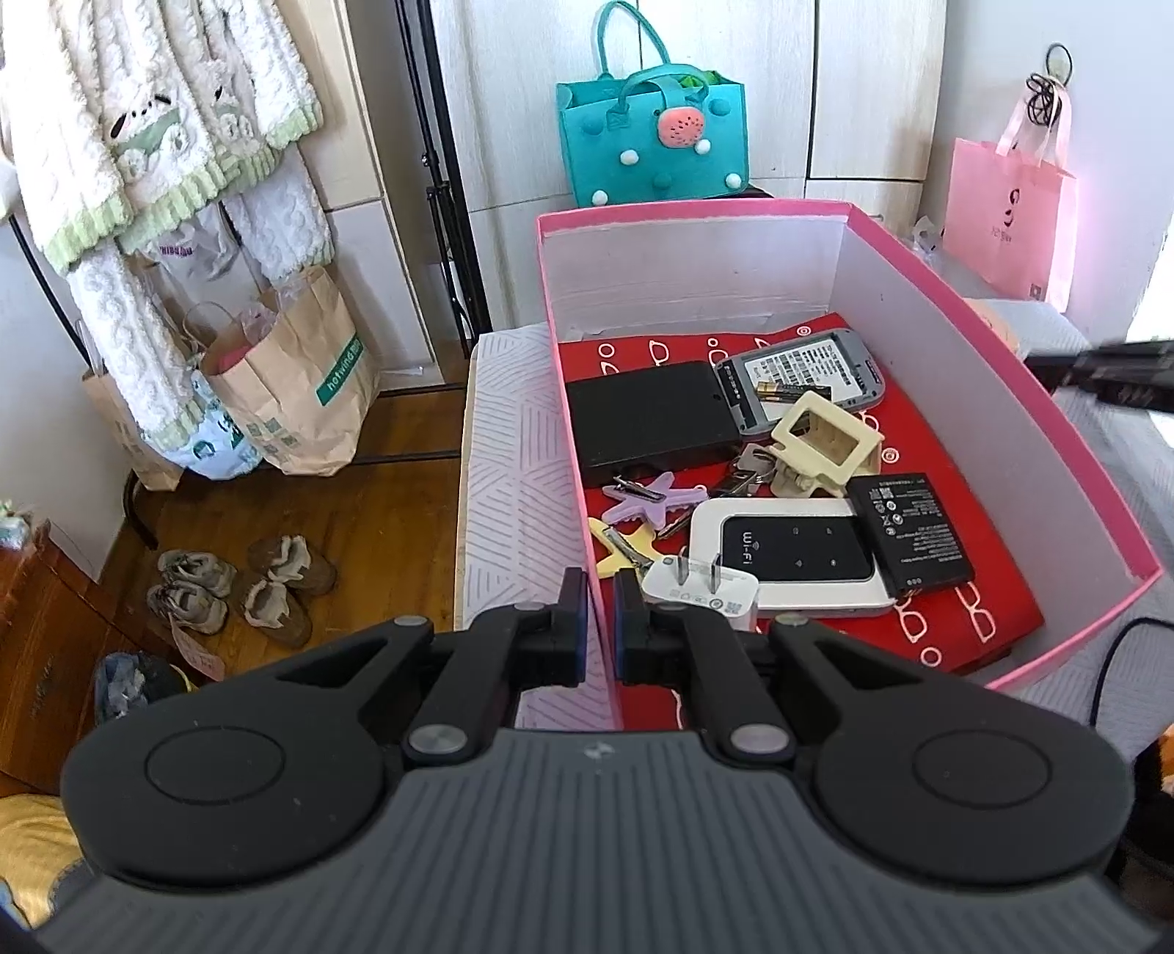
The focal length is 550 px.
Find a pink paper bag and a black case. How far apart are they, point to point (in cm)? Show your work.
Pink paper bag: at (1012, 203), depth ≈ 73.0 cm
Black case: at (662, 419), depth ≈ 29.5 cm
Gap in the image plane ≈ 87.8 cm
Depth gap = 73.0 - 29.5 = 43.5 cm
Straight-line distance = √(gap in the image plane² + depth gap²) = √(87.8² + 43.5²) = 98.0 cm
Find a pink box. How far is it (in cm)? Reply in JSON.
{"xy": [711, 266], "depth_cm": 33.5}
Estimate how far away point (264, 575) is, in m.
1.001
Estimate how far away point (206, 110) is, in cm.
55.3
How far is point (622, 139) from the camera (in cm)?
74.5
